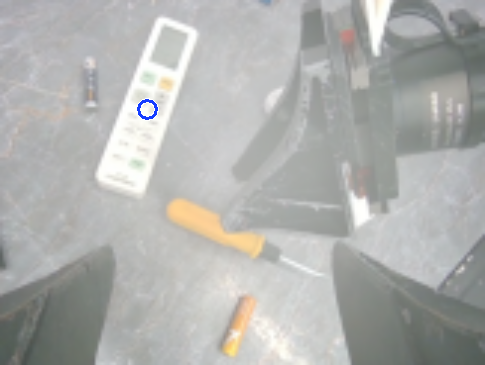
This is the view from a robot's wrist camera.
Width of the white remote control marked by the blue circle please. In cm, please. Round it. 4 cm
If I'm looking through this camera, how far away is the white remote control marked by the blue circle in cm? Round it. 28 cm
